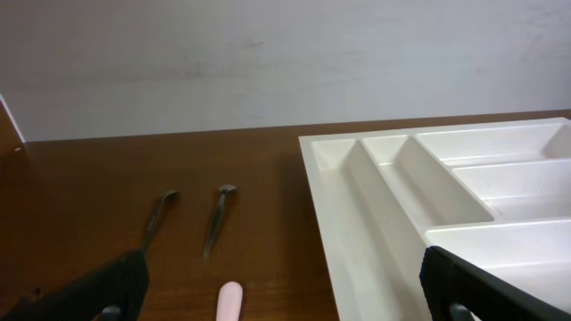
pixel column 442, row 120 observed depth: 615 mm
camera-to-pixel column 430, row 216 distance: 375 mm
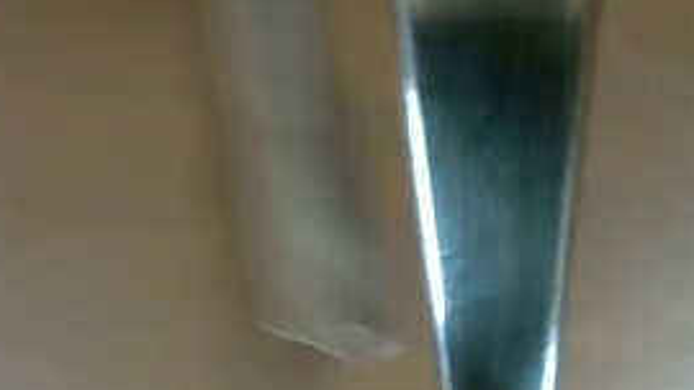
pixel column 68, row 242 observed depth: 186 mm
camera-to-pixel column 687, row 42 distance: 157 mm
